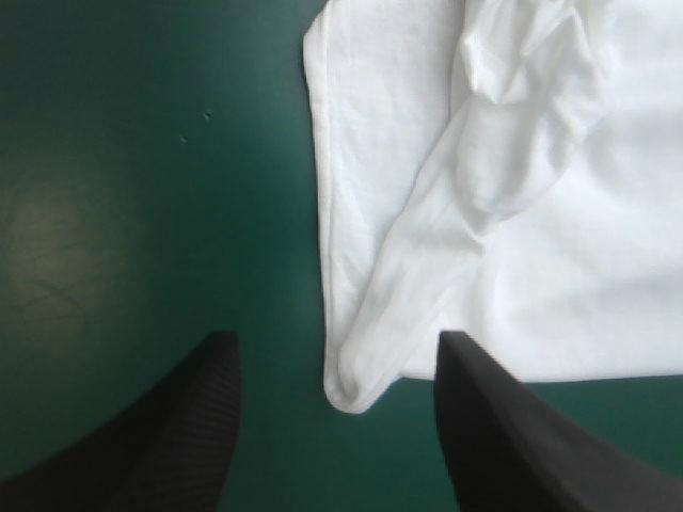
The camera is separated from the cover at [390, 256] by 223 mm.
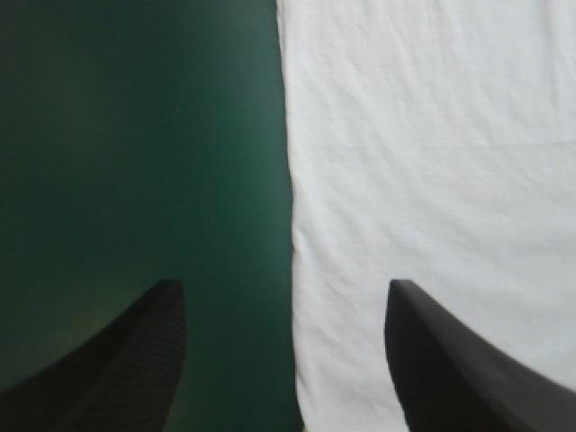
The camera is separated from the white cloth at [431, 135] by 313 mm.
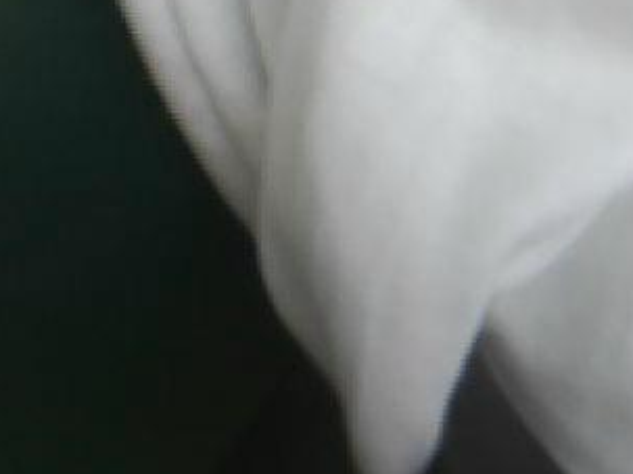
The camera is separated from the point at [67, 74] by 100 mm.
